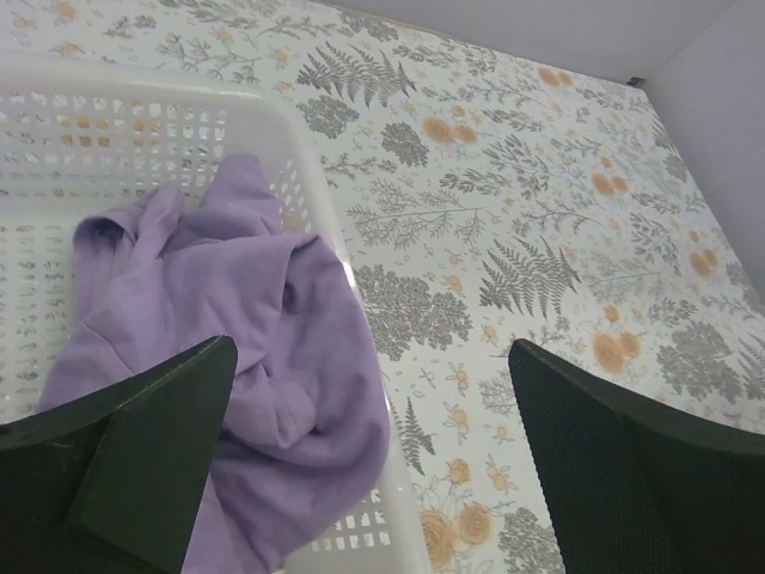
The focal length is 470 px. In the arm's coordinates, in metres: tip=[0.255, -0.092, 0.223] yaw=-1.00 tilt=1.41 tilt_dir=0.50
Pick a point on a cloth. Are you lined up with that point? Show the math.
Cloth: pixel (171, 278)
Spot straight below the gripper: (281, 424)
Error right in the image ≈ -0.067 m
Error up in the image ≈ 0.077 m
Image right, in the arm's axes = (cos(yaw), sin(yaw)) = (cos(-1.00), sin(-1.00)) = (0.540, -0.841)
Image up, in the arm's axes = (-sin(yaw), cos(yaw)) = (0.841, 0.540)
Move = error right × image right + error up × image up = -0.067 × (0.540, -0.841) + 0.077 × (0.841, 0.540) = (0.029, 0.098) m
New position = tip + move = (0.255, -0.092) + (0.029, 0.098) = (0.284, 0.006) m
Length of the move = √(0.029² + 0.098²) = 0.102 m
Lined up (within 0.02 m)? 0.102 ≥ 0.02, so no
